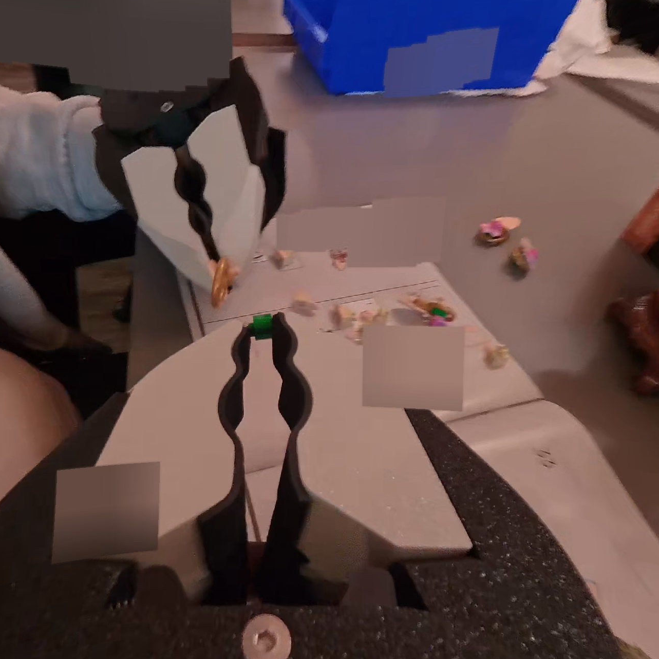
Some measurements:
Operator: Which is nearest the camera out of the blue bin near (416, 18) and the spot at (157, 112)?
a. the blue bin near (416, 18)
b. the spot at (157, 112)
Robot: b
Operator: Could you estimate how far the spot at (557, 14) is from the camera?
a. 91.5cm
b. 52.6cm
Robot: b
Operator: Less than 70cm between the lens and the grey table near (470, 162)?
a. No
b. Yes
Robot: b
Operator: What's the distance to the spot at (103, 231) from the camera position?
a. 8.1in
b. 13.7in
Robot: b
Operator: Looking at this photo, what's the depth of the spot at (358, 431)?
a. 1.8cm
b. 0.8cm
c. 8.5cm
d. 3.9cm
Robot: c
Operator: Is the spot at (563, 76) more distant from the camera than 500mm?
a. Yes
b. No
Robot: a
